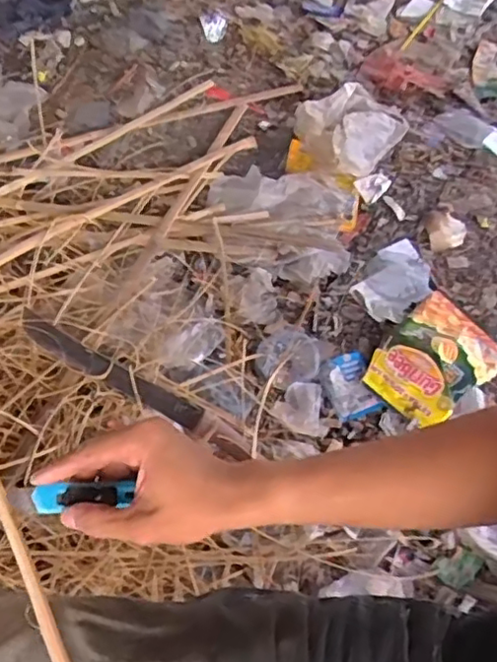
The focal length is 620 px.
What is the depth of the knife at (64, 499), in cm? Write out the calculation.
Edge pixels: (9, 502), (135, 489)
Physical size across the view ≈ 9.5 cm
Apparent size = sqrt((135 - 9)^2 + (502 - 489)^2) = 127 px
Distance from the camera = focal length * physical size / apparent size = 620 * 9.5 / 127 = 46.4 cm
